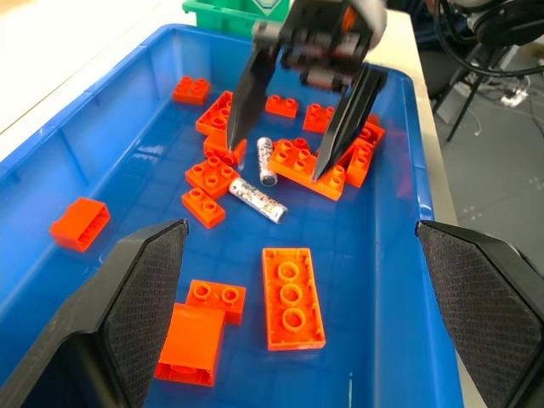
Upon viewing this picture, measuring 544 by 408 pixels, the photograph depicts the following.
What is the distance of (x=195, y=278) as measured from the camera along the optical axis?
203 mm

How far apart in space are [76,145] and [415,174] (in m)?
0.21

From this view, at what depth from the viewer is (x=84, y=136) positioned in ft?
0.70

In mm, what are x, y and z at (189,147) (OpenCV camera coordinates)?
(-69, -49, 275)

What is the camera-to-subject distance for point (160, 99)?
30.1 centimetres

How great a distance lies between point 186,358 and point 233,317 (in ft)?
0.12

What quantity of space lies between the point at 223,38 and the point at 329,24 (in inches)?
5.68

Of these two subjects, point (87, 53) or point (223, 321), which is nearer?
point (223, 321)

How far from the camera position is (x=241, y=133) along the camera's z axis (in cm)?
24.1

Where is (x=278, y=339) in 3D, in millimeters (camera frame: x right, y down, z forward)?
(3, 69, 175)

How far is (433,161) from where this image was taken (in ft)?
1.02

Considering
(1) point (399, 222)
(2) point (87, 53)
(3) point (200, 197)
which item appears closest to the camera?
(1) point (399, 222)

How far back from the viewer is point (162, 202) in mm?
237

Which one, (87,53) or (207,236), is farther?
(87,53)

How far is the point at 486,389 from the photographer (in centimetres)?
6.8

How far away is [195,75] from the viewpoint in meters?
0.33

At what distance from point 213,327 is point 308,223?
0.11 metres

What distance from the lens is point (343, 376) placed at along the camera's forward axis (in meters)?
0.18

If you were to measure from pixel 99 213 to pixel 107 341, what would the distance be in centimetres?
17.8

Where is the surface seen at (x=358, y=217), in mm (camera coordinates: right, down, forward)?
(63, 7, 247)

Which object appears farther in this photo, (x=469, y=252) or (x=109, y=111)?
(x=109, y=111)

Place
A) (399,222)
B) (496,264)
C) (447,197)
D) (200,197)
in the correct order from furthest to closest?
(447,197)
(200,197)
(399,222)
(496,264)

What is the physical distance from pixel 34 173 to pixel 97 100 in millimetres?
66
